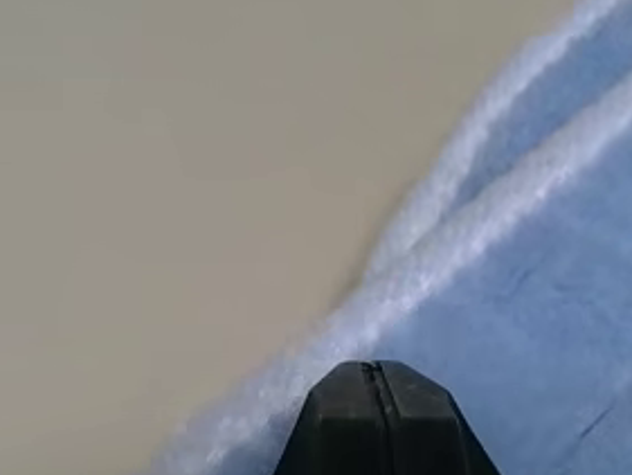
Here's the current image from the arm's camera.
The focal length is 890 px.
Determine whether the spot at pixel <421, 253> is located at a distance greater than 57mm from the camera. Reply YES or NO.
YES
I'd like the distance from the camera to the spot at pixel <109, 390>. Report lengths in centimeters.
15.6cm
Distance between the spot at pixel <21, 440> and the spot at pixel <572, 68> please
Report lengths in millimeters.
119mm
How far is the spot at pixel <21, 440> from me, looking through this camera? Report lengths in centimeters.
15.0cm
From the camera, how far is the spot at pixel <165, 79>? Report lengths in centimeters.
21.0cm
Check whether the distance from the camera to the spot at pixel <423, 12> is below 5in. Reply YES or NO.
NO
